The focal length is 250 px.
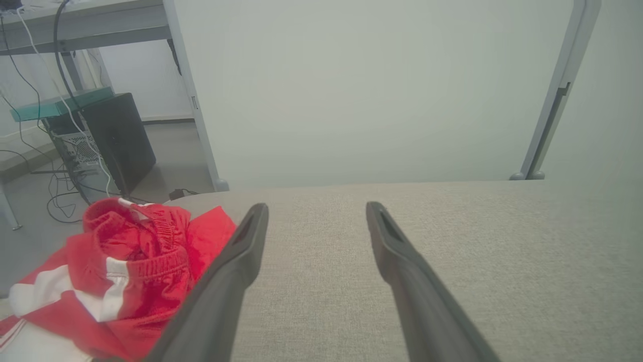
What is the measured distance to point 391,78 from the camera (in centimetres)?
61.9

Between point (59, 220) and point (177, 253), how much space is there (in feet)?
4.655

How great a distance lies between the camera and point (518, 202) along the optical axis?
38.1 cm

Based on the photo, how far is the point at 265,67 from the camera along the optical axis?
2.003ft

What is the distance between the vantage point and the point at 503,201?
1.266 feet

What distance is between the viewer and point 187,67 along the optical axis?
2.069ft

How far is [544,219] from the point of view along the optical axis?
33.9 centimetres

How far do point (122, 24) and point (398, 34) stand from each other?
713 mm

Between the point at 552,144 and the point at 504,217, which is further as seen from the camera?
the point at 552,144

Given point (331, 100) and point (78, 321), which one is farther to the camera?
point (331, 100)

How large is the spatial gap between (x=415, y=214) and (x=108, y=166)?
1.359m

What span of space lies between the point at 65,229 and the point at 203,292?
148.1 cm

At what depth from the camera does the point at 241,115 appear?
68.0 centimetres

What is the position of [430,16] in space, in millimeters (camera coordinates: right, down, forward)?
(252, -363, 556)

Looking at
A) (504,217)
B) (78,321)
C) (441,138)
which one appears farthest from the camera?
(441,138)

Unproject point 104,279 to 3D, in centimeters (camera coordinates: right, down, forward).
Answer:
(-17.9, 8.7, 20.0)

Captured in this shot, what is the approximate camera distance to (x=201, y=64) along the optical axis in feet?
1.998

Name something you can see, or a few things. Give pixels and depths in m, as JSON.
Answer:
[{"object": "garment", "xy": [131, 271], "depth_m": 0.193}, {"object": "dark computer tower", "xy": [118, 140], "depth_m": 1.229}]
